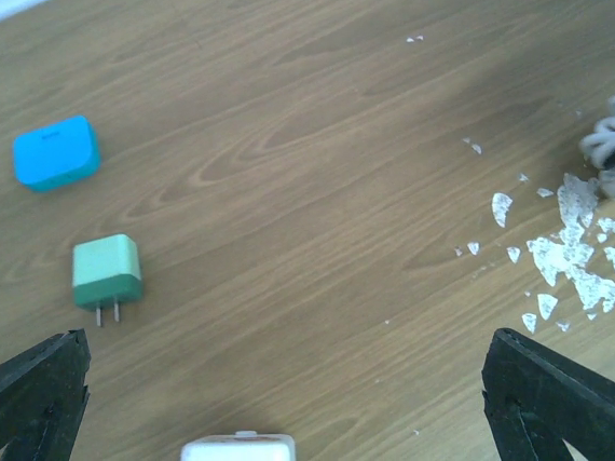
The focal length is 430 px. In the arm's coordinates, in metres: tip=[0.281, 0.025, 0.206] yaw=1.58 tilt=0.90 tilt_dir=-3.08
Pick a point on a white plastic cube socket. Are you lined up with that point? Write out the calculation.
White plastic cube socket: pixel (246, 445)
Going straight down, the gripper lands at: (307, 393)
Offset right in the image ≈ -0.030 m
Offset up in the image ≈ -0.026 m
Image right, in the arm's axes = (cos(yaw), sin(yaw)) = (cos(1.58), sin(1.58)) = (-0.009, 1.000)
Image up, in the arm's axes = (-sin(yaw), cos(yaw)) = (-1.000, -0.009)
Move = offset right × image right + offset up × image up = -0.030 × (-0.009, 1.000) + (-0.026) × (-1.000, -0.009) = (0.026, -0.030) m
New position = tip + move = (0.281, 0.025) + (0.026, -0.030) = (0.307, -0.005) m
Length of the move = √(0.026² + (-0.030)²) = 0.040 m
Lined up (within 0.02 m)? 0.040 ≥ 0.02, so no
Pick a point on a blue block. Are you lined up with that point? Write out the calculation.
Blue block: pixel (55, 156)
Going straight down, the gripper lands at: (307, 393)
Offset right in the image ≈ -0.198 m
Offset up in the image ≈ 0.181 m
Image right, in the arm's axes = (cos(yaw), sin(yaw)) = (cos(1.58), sin(1.58)) = (-0.009, 1.000)
Image up, in the arm's axes = (-sin(yaw), cos(yaw)) = (-1.000, -0.009)
Move = offset right × image right + offset up × image up = -0.198 × (-0.009, 1.000) + 0.181 × (-1.000, -0.009) = (-0.179, -0.200) m
New position = tip + move = (0.281, 0.025) + (-0.179, -0.200) = (0.102, -0.175) m
Length of the move = √((-0.179)² + (-0.200)²) = 0.268 m
Lined up (within 0.02 m)? 0.268 ≥ 0.02, so no
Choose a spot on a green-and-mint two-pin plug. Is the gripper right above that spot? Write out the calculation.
Green-and-mint two-pin plug: pixel (107, 280)
Going straight down, the gripper lands at: (307, 393)
Offset right in the image ≈ -0.132 m
Offset up in the image ≈ 0.071 m
Image right, in the arm's axes = (cos(yaw), sin(yaw)) = (cos(1.58), sin(1.58)) = (-0.009, 1.000)
Image up, in the arm's axes = (-sin(yaw), cos(yaw)) = (-1.000, -0.009)
Move = offset right × image right + offset up × image up = -0.132 × (-0.009, 1.000) + 0.071 × (-1.000, -0.009) = (-0.070, -0.133) m
New position = tip + move = (0.281, 0.025) + (-0.070, -0.133) = (0.211, -0.108) m
Length of the move = √((-0.070)² + (-0.133)²) = 0.150 m
Lined up (within 0.02 m)? 0.150 ≥ 0.02, so no
